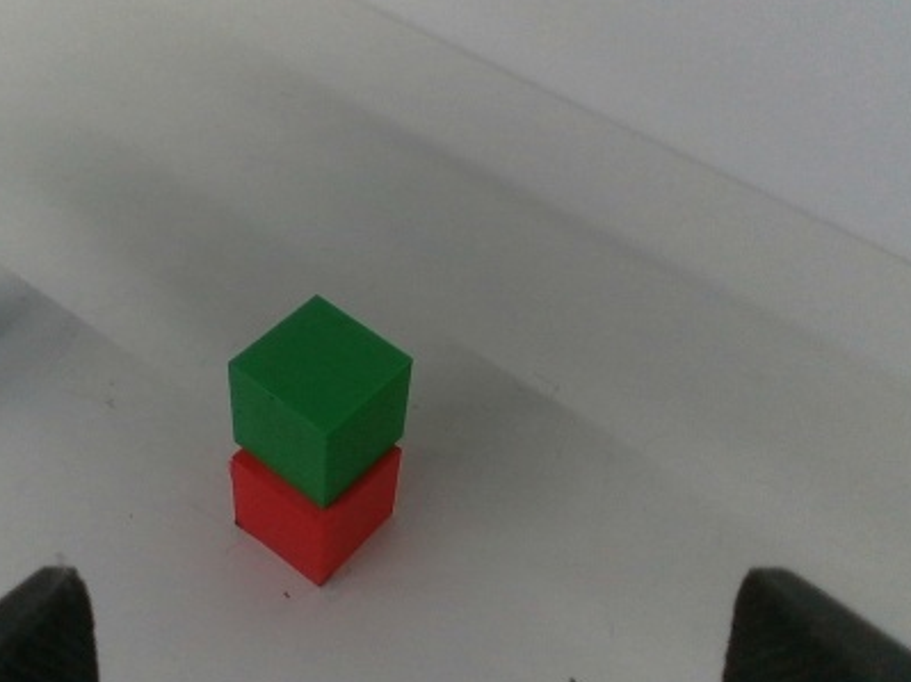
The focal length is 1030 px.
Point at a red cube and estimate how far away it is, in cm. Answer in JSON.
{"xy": [316, 534], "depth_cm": 40.7}
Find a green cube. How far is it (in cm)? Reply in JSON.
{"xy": [320, 375], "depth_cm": 37.1}
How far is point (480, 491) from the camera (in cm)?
47.4
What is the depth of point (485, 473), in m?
0.480
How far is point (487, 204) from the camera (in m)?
0.595
